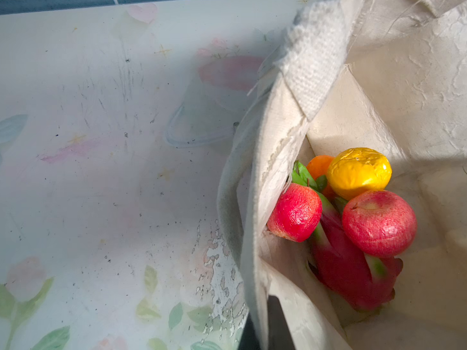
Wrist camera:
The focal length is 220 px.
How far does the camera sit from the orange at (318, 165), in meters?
In camera coordinates, the orange at (318, 165) has a depth of 0.26 meters.
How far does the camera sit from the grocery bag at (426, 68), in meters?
In camera coordinates, the grocery bag at (426, 68) has a depth of 0.20 meters.
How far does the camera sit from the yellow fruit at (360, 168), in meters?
In camera coordinates, the yellow fruit at (360, 168) has a depth of 0.21 meters.
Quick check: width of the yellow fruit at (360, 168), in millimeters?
Width-wise, the yellow fruit at (360, 168) comes in at 43 millimeters.
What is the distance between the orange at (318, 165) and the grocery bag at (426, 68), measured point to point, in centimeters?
The orange at (318, 165) and the grocery bag at (426, 68) sit about 13 centimeters from each other.
